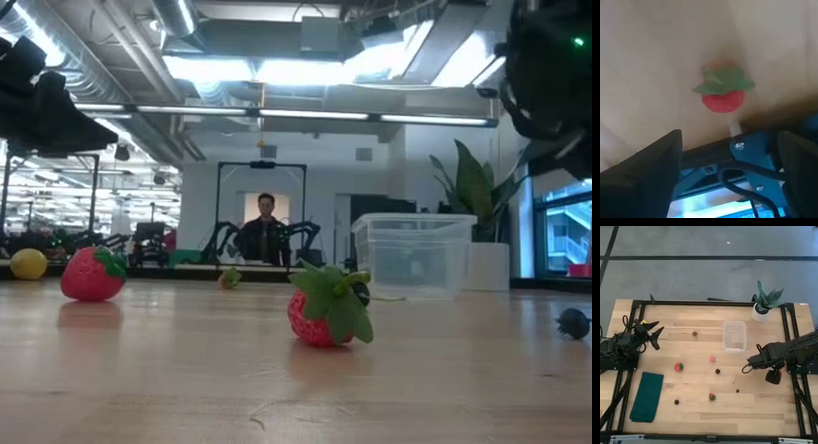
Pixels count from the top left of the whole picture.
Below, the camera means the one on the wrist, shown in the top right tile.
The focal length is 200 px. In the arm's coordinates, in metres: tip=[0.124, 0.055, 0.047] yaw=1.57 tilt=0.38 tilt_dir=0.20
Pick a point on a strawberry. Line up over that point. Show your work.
Strawberry: pixel (723, 89)
Where the gripper would land: (722, 79)
Gap right in the picture ≈ 0.000 m
Gap up in the picture ≈ -0.007 m
Picture right, in the arm's axes = (cos(yaw), sin(yaw)) = (cos(1.57), sin(1.57)) = (0.001, 1.000)
Picture up, in the arm's axes = (-sin(yaw), cos(yaw)) = (-1.000, 0.001)
Move = gap right * picture right + gap up * picture up = 0.000 * (0.001, 1.000) + (-0.007) * (-1.000, 0.001) = (0.007, 0.000) m
New position = tip + move = (0.124, 0.055) + (0.007, 0.000) = (0.131, 0.055) m
Distance to move = sqrt(0.007^2 + 0.000^2) = 0.007 m
Lined up to begin with (within 0.02 m)? 0.007 < 0.02, so yes
